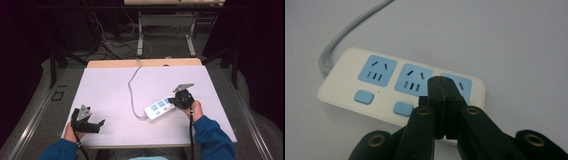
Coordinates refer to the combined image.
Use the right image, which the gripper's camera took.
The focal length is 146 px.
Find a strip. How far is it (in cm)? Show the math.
Pixel: (385, 87)
Opposite edges: (394, 123), (410, 61)
Size in the image = sqrt((410 - 394)^2 + (123 - 61)^2) = 64 px
Actual size: about 6.9 cm
Depth = focal length * actual size / size in the image = 146 * 6.9 / 64 = 15.7 cm
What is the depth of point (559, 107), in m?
0.170
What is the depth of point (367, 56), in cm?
16.7
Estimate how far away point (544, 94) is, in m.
0.178
